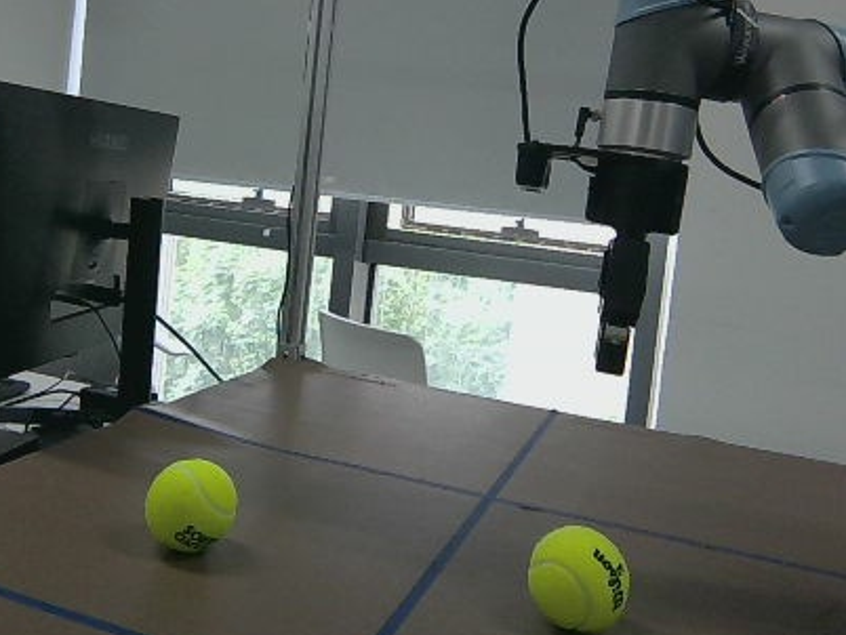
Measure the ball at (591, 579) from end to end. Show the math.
Actual size ≈ 6.8 cm
Edge pixels: (529, 579), (630, 579)
Apparent size = 630 - 529 = 101 px
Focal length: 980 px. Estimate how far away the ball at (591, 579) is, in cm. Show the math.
Depth = focal length · actual size / apparent size = 980 · 6.8 / 101 = 66.0 cm
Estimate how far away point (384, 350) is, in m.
2.114
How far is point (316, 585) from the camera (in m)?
0.702
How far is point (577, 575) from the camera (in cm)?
65.6
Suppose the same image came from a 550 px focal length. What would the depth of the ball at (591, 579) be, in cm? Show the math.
Depth = focal length · actual size / apparent size = 550 · 6.8 / 101 = 37.0 cm
